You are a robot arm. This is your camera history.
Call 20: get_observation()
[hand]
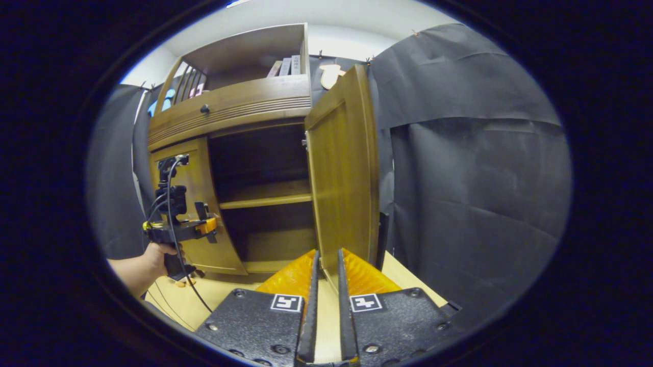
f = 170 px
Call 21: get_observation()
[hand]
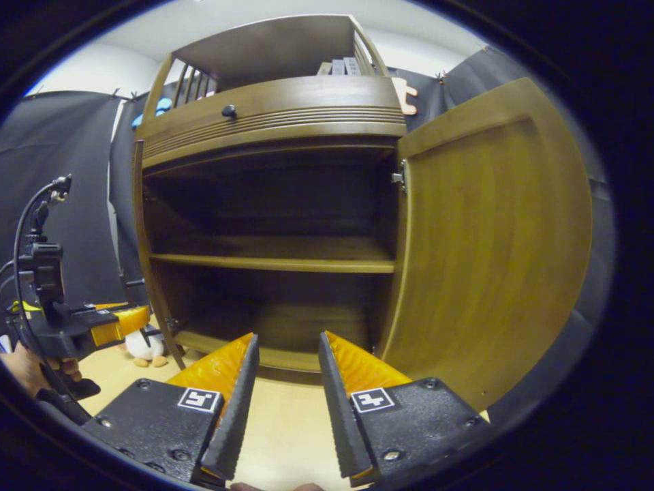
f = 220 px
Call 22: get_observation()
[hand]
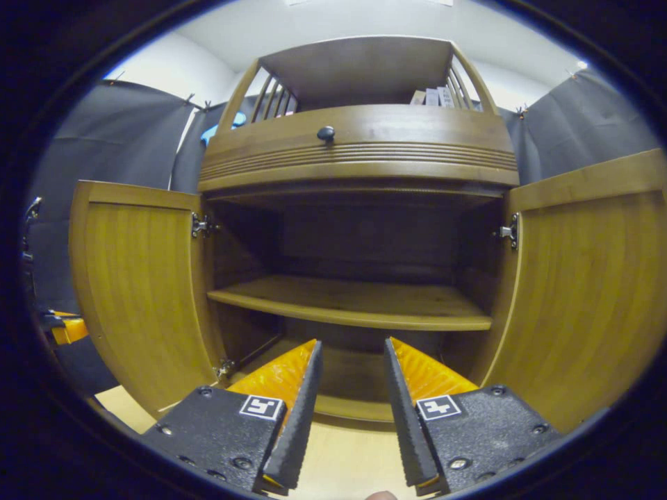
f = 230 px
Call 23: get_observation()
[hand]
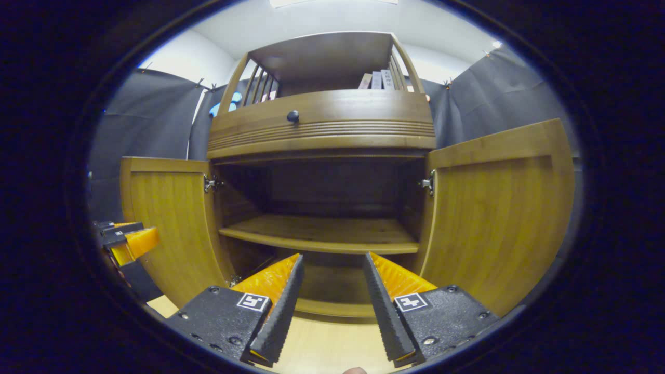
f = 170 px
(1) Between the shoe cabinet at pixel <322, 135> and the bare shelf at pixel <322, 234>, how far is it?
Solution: ~272 mm.
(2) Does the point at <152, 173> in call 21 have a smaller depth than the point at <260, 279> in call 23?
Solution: No.
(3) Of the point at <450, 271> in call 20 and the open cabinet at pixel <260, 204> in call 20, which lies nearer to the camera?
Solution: The open cabinet at pixel <260, 204> in call 20.
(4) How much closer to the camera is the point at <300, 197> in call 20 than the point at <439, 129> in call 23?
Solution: 385 mm.
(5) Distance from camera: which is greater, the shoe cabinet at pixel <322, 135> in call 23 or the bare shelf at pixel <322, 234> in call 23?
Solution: The bare shelf.
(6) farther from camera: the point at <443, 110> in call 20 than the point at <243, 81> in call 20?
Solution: No.
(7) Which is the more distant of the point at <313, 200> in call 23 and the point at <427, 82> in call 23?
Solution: The point at <427, 82> in call 23.
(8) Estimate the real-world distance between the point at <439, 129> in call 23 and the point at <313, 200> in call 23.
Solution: ~908 mm.
